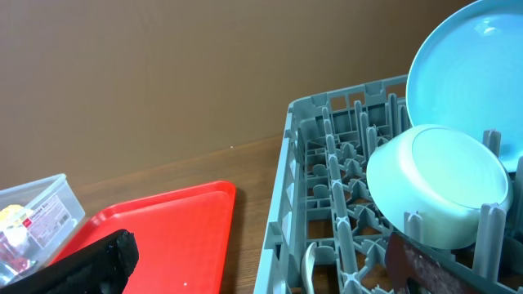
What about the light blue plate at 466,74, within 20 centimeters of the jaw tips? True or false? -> false
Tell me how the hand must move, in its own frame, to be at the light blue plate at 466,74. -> 23.2 centimeters to the right, then 2.2 centimeters up, then 23.3 centimeters forward
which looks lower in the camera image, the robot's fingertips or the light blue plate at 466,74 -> the robot's fingertips
